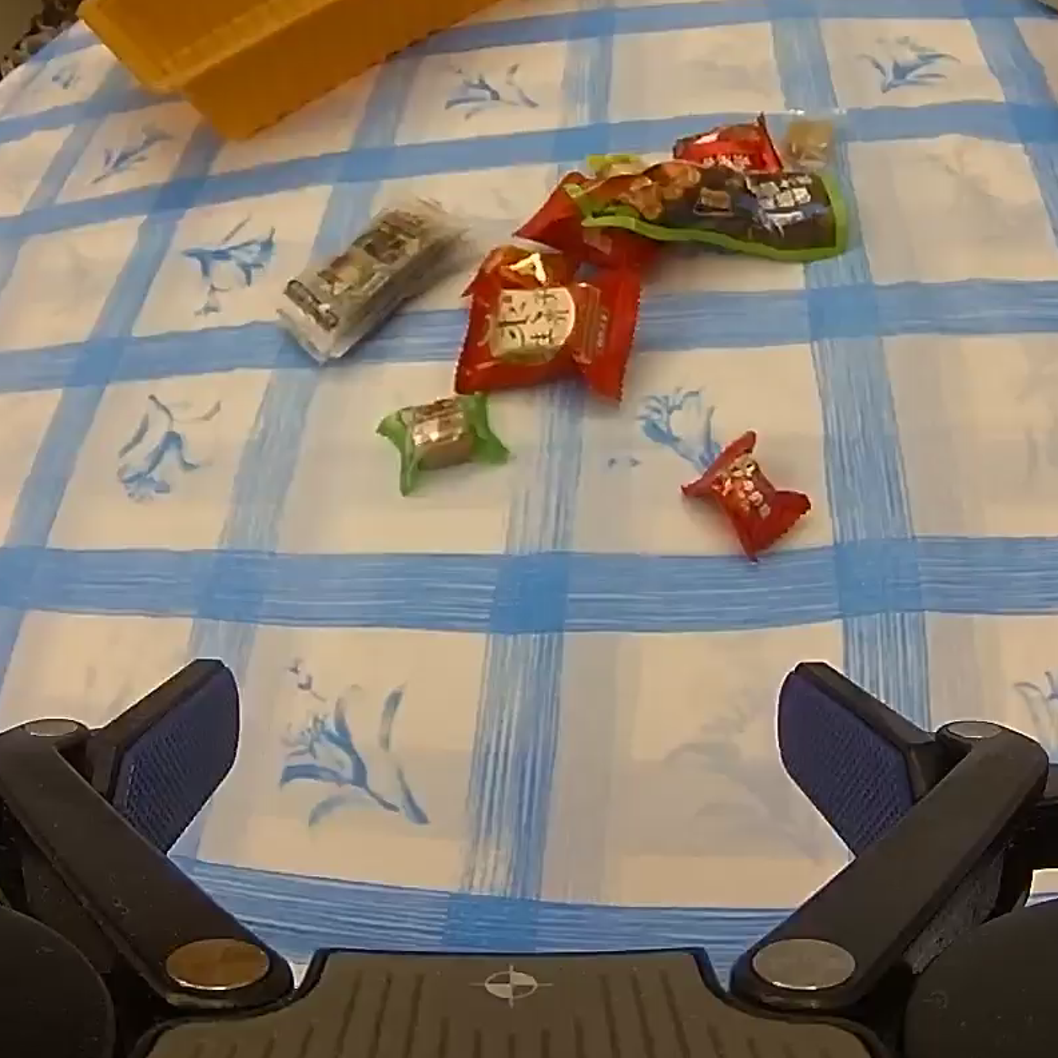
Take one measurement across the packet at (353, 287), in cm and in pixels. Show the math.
True span ≈ 8.4 cm
Opposite edges: (293, 336), (446, 214)
Apparent span = √((446 − 293)² + (336 − 214)²) = 196 px
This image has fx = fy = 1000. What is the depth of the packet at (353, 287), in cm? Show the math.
Distance = focal length × true span ÷ apparent span = 1000 × 8.4 ÷ 196 = 42.9 cm
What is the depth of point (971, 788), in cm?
7.7
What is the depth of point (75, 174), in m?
0.56
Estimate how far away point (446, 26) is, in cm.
56.1
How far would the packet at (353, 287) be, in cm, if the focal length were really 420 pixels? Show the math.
Distance = focal length × true span ÷ apparent span = 420 × 8.4 ÷ 196 = 18.0 cm
